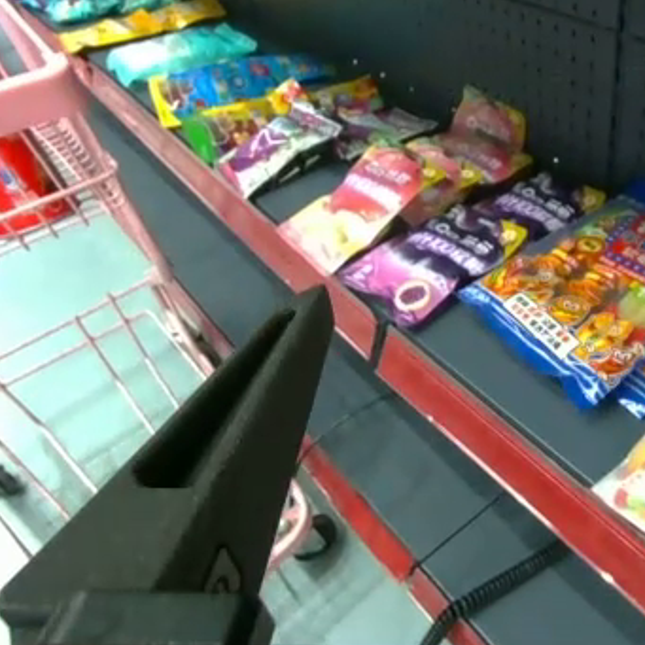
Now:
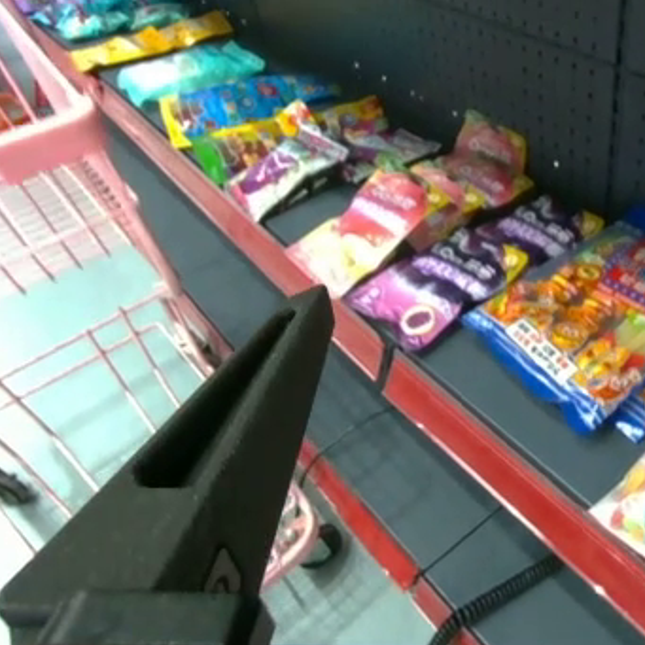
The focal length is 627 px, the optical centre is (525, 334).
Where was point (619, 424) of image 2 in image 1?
[623, 400]
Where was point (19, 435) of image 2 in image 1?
[6, 425]
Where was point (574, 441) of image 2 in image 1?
[575, 416]
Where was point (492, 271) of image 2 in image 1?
[490, 246]
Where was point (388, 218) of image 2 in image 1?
[382, 193]
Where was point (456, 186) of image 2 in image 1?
[453, 162]
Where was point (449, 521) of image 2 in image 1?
[446, 510]
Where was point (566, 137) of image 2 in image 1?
[566, 110]
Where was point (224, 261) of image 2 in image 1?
[217, 250]
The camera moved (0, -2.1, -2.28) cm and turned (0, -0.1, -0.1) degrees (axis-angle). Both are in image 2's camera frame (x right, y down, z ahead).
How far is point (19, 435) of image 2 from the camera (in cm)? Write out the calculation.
Same point in image 1: (6, 425)
Lens distortion: small
Corrected for the turn = (6, 425) rotated by (0, 0.1, 0.1) degrees = (8, 424)
Disparity in x = 8 − 19 = -11 px
Pixels from centre = 8 − 525 = -517 px
Depth = (focal length × move right − pixels from centre × move ahead) ÷ disparity = (627 × 0 − (-517) × (-2.28)) ÷ (-11) = (0 − 1178.76) ÷ (-11) = -1178.76 ÷ (-11) = 107.2 cm
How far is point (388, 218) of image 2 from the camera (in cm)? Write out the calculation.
Same point in image 1: (382, 193)
Lens distortion: small
Corrected for the turn = (382, 193) rotated by (0, 0.1, 0.1) degrees = (383, 193)
Disparity in y = 193 − 218 = -25 px
Pixels from centre = 193 − 334 = -141 px
Depth = (focal length × move down − pixels from centre × move ahead) ÷ disparity = (627 × (-2.1) − (-141) × (-2.28)) ÷ (-25) = (-1316.7 − 321.48) ÷ (-25) = -1638.18 ÷ (-25) = 65.5 cm
